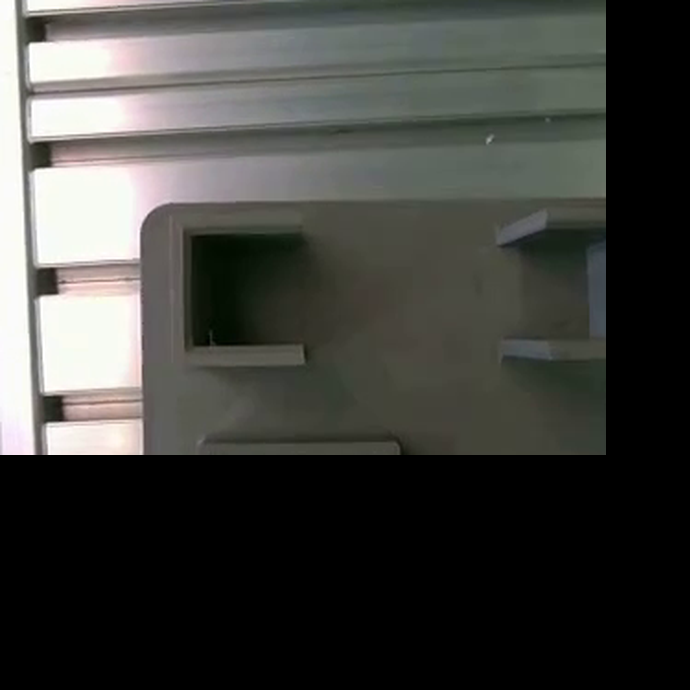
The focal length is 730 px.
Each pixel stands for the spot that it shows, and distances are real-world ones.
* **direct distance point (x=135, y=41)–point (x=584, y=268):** 15.6cm
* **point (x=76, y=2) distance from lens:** 23.5cm
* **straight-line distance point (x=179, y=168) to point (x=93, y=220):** 3.2cm
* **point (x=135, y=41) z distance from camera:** 23.5cm
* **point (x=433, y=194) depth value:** 23.1cm
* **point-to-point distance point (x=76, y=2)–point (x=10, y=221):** 7.2cm
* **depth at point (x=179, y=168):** 23.0cm
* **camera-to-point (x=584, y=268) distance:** 22.4cm
